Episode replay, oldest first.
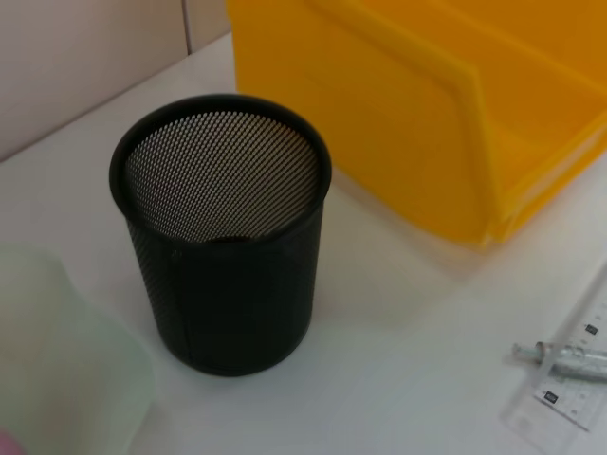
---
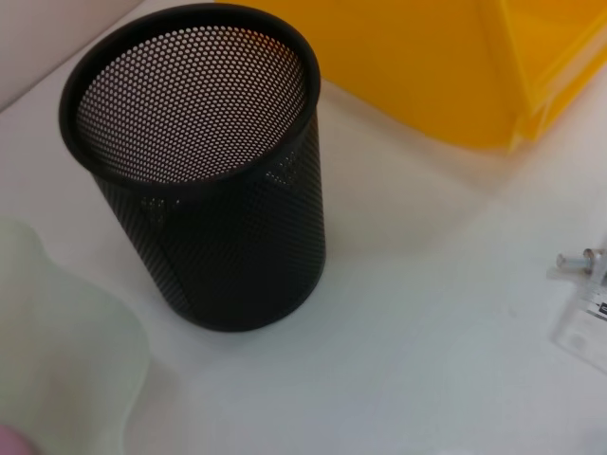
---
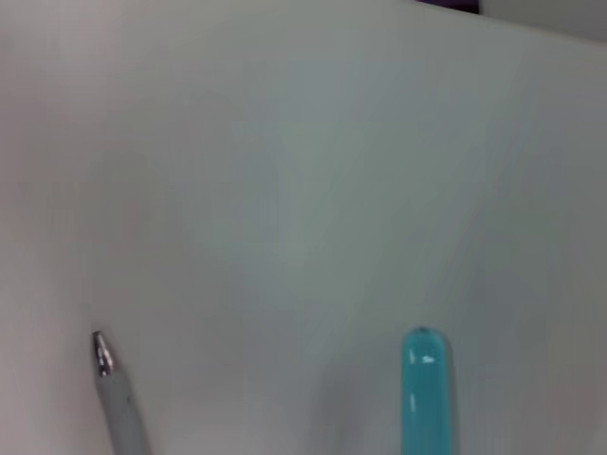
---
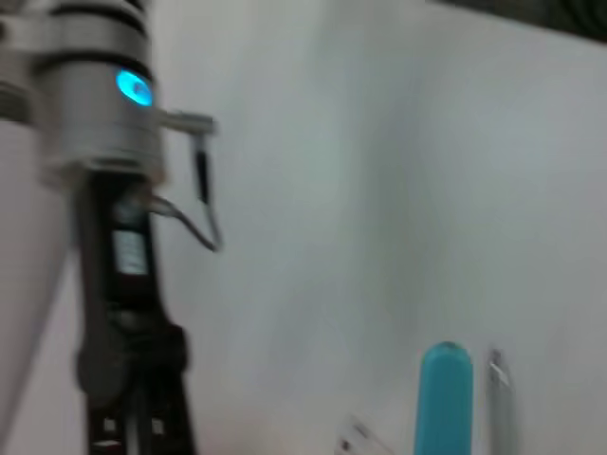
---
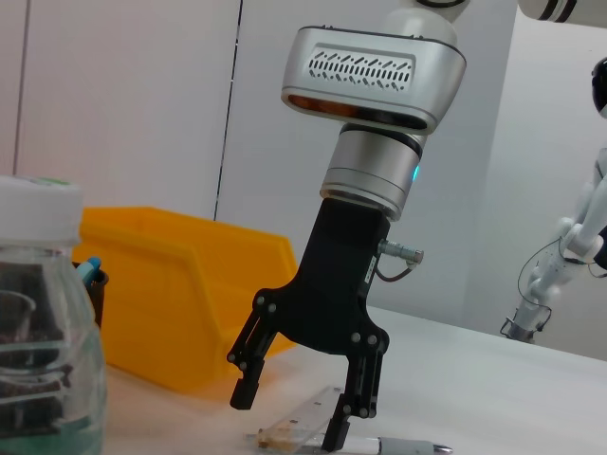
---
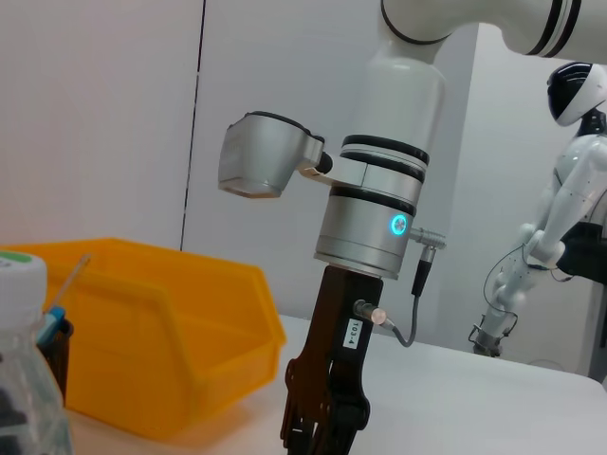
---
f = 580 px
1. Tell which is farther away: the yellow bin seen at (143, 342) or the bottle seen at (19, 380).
the yellow bin
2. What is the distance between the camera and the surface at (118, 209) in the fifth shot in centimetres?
58.3 cm
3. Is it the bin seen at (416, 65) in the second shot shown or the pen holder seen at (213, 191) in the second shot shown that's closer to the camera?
the pen holder
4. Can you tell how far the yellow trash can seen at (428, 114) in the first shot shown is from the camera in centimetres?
26.5 cm
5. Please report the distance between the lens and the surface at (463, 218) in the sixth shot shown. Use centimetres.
264.2 cm
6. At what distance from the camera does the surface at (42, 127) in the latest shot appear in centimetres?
58.7 cm
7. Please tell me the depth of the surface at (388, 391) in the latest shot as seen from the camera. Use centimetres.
58.5 cm
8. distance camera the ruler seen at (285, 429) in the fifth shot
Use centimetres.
39.9 cm
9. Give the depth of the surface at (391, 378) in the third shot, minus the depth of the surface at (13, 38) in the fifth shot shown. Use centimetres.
-31.1 cm
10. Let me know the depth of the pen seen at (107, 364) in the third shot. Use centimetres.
22.1 cm
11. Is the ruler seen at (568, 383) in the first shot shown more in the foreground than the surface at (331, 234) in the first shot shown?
yes
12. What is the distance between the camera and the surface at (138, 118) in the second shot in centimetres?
22.1 cm
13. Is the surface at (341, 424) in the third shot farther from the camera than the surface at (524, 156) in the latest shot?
no
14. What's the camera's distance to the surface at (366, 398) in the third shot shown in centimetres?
21.2 cm
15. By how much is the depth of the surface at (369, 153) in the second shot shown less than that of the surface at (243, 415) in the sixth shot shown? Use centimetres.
19.5 cm
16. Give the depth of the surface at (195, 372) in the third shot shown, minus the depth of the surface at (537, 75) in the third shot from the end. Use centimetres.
-9.1 cm
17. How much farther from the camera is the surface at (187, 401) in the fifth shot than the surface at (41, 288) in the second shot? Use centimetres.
23.1 cm
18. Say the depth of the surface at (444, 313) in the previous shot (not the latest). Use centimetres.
82.5 cm
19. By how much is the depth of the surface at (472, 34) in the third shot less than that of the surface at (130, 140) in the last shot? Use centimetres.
55.1 cm
